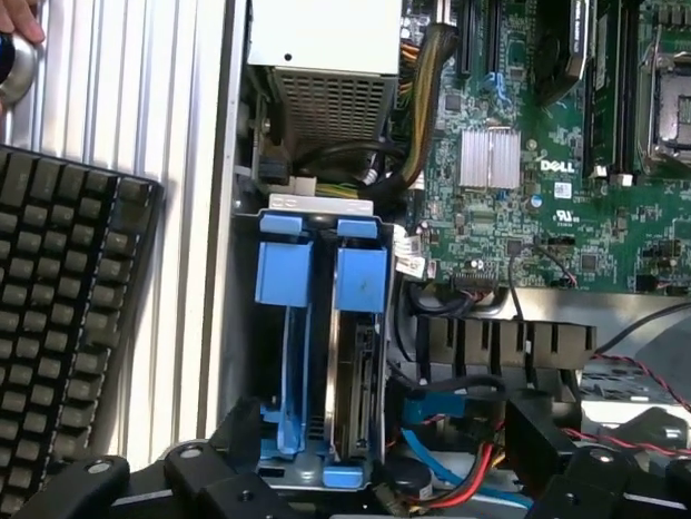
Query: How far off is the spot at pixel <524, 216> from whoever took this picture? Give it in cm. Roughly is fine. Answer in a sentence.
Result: The spot at pixel <524, 216> lies at roughly 33 cm from the camera.
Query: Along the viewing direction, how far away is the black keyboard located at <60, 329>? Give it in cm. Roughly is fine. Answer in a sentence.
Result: Looking through the camera, the black keyboard located at <60, 329> is about 31 cm away.
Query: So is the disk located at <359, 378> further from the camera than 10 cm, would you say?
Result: Yes.
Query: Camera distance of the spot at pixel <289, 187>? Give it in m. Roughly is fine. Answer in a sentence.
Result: The distance from the camera to the spot at pixel <289, 187> is 0.24 m.
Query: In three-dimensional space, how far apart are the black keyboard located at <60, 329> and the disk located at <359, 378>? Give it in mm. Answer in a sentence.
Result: The direct distance between the black keyboard located at <60, 329> and the disk located at <359, 378> works out to 244 mm.
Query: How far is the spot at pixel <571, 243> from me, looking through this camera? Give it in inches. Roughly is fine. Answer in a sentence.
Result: The depth of the spot at pixel <571, 243> is 13 in.
